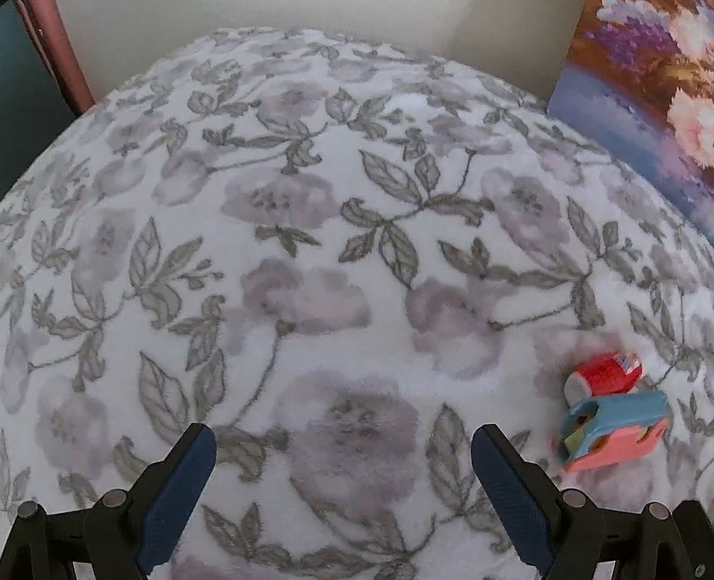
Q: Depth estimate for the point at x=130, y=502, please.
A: 5.7 cm
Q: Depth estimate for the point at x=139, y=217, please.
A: 20.3 cm
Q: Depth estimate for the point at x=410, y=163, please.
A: 22.5 cm
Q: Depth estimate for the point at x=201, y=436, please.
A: 9.3 cm
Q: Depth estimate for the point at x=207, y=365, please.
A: 15.6 cm
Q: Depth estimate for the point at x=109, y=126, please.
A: 27.3 cm
